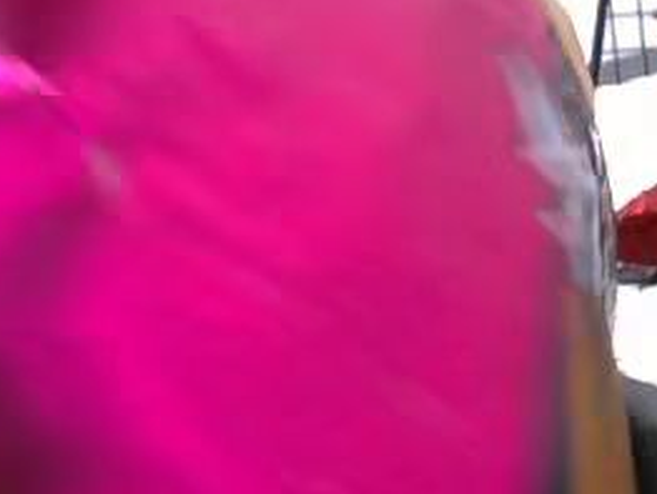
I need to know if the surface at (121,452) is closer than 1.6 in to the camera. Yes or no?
no
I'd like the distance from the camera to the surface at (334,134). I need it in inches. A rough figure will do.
2 in
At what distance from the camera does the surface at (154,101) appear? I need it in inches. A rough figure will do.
2 in
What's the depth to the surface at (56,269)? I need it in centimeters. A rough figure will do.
5 cm
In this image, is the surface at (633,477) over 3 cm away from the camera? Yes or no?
yes
